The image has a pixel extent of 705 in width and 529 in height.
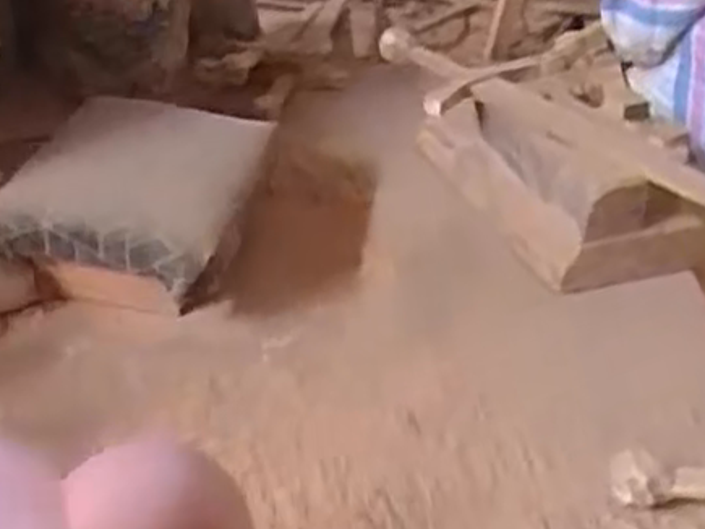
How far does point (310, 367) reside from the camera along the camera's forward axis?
1303mm

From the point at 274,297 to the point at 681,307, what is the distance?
1.795ft

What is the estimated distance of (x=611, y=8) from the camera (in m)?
1.91

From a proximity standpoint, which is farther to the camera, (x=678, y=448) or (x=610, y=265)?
(x=610, y=265)

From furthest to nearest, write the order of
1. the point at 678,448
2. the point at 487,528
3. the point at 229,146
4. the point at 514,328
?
the point at 229,146
the point at 514,328
the point at 678,448
the point at 487,528

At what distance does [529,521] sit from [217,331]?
521mm

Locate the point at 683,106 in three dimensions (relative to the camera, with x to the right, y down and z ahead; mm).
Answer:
(570, -273, 1835)

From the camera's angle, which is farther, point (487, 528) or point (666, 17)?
point (666, 17)

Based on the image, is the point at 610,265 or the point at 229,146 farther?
the point at 229,146

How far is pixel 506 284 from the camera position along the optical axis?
57.23 inches

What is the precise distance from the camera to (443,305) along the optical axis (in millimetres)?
1449

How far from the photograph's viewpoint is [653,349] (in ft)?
4.29

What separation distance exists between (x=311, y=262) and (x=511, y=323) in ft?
1.02

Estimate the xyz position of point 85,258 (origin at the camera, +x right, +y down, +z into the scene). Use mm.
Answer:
(-341, -8, 1354)

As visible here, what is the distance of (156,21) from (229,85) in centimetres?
18.7

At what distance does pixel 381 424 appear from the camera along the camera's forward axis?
3.946 feet

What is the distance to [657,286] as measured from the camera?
1.41 m

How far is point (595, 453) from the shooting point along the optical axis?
4.001ft

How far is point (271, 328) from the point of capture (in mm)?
1365

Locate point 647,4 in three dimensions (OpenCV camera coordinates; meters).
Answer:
(0.503, -0.443, 1.798)

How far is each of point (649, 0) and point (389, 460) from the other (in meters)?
1.03

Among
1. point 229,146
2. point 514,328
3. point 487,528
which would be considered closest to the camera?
point 487,528

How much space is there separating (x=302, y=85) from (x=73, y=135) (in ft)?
1.67
